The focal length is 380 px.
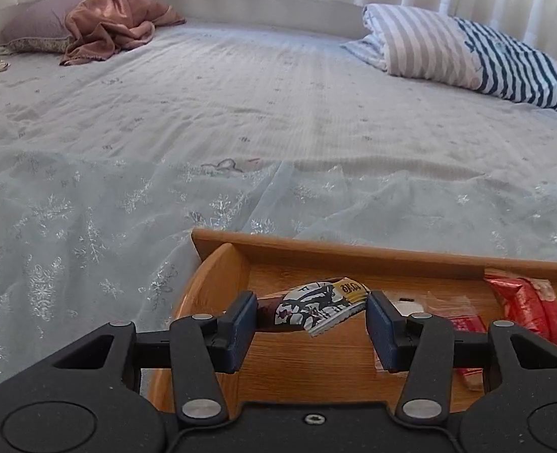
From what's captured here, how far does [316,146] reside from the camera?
1.487ft

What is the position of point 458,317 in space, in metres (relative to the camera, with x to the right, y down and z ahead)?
(0.120, 0.063, 0.229)

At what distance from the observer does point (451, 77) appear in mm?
950

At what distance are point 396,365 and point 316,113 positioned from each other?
512 mm

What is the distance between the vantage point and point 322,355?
0.683 ft

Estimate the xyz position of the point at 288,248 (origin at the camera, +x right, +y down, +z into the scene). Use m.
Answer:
(0.007, 0.015, 0.259)

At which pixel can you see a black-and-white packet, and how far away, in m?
(317,307), 0.144 m

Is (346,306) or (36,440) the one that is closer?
(36,440)

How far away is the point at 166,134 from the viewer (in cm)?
43.9

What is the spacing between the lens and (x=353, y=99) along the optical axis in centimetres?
67.2

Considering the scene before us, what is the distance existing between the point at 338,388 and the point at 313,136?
1.160 feet

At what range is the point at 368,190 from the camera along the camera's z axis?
366 millimetres

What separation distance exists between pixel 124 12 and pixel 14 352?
1.126 metres

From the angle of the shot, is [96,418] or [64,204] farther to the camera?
[64,204]

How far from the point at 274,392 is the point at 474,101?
94.7 cm

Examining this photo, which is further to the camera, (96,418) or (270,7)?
(270,7)

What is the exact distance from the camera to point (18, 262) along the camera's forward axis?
7.86 inches

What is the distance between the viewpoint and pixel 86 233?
0.243 metres
